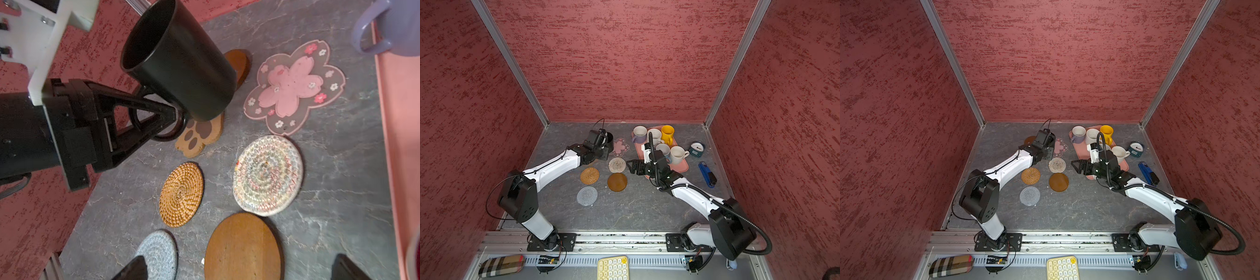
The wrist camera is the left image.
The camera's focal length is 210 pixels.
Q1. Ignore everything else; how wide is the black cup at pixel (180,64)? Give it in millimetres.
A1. approximately 84 mm

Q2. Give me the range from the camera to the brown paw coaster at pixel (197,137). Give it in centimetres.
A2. approximately 39.7 cm

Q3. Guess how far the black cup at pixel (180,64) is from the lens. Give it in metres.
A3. approximately 0.184 m

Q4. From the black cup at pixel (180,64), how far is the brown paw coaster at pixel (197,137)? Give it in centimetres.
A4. approximately 21.9 cm

